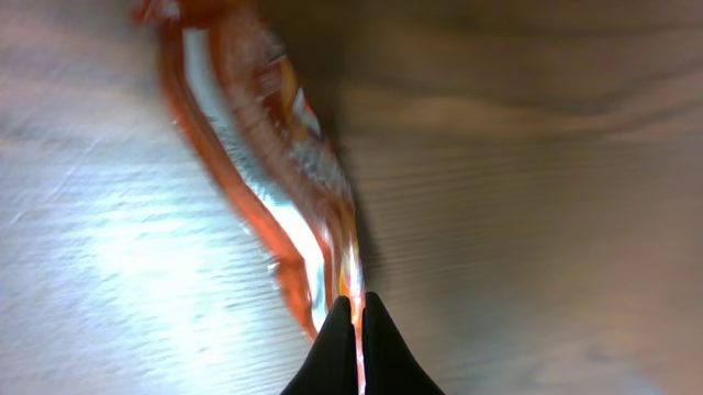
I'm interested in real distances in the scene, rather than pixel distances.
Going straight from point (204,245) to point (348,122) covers 7.4 cm.
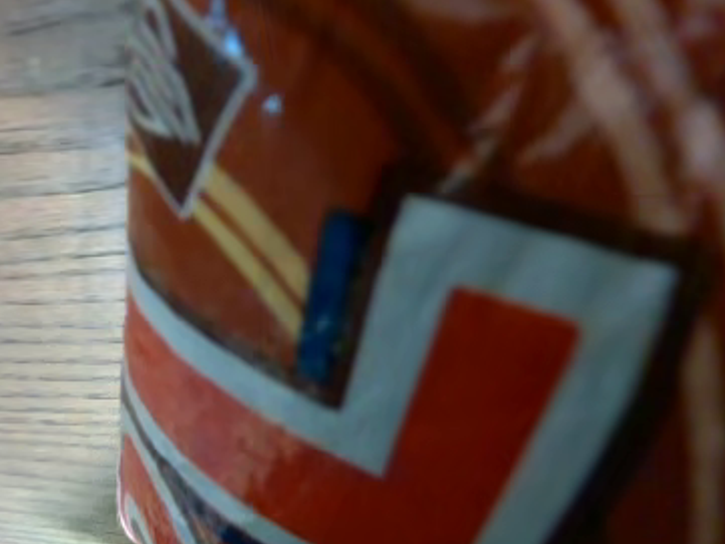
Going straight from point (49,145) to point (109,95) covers 1.0 cm.
